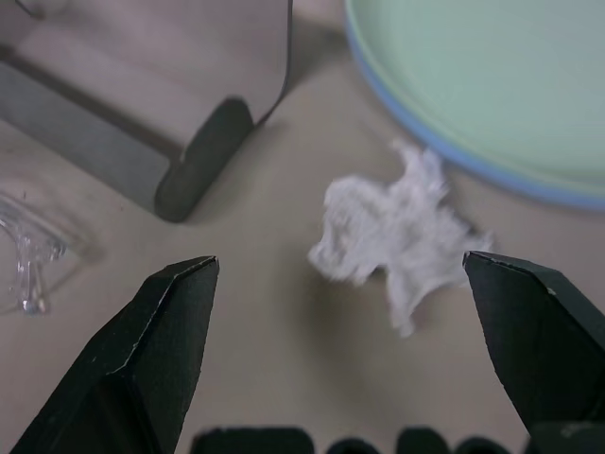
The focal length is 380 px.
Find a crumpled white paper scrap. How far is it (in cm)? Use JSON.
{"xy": [393, 232], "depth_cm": 12.6}
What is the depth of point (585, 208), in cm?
12.2
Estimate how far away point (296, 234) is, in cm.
13.5
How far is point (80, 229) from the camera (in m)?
0.14
